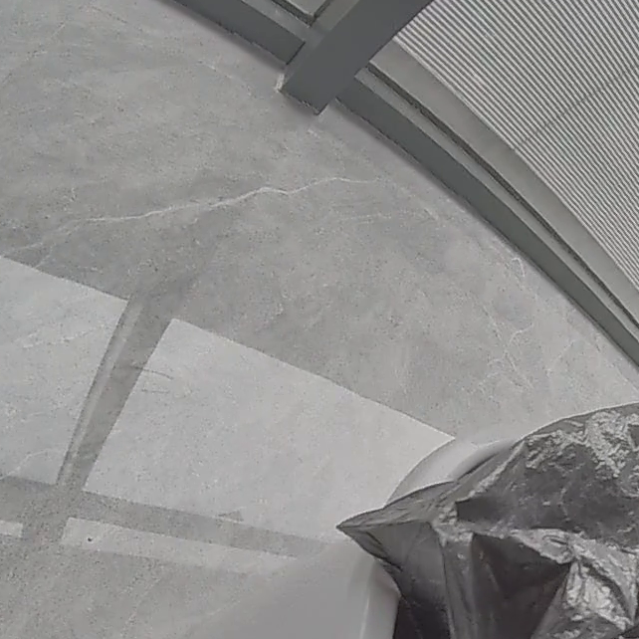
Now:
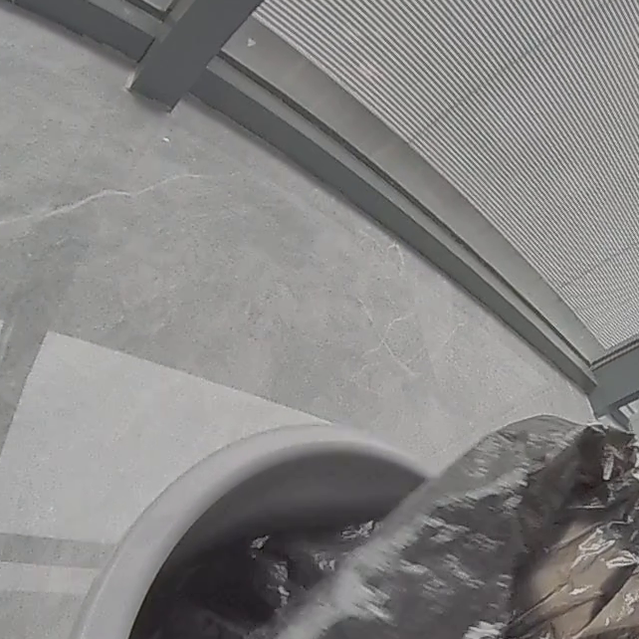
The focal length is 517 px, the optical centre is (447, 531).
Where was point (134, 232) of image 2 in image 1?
[291, 229]
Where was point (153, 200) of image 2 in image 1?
[307, 200]
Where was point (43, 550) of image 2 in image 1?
[205, 518]
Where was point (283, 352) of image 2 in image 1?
[420, 356]
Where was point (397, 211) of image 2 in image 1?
[521, 226]
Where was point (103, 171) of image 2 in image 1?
[262, 168]
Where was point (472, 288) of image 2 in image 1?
[585, 305]
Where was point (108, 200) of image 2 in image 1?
[268, 197]
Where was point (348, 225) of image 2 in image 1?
[477, 236]
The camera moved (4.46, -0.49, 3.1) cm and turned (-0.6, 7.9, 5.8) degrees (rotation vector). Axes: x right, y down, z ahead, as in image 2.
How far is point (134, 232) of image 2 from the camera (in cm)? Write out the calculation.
Match in image 1: (291, 229)
Lens distortion: too large to triangulate
Estimated depth ≈ 38.4 cm
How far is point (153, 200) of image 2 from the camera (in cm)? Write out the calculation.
Match in image 1: (307, 200)
Lens distortion: too large to triangulate
Estimated depth ≈ 40.8 cm
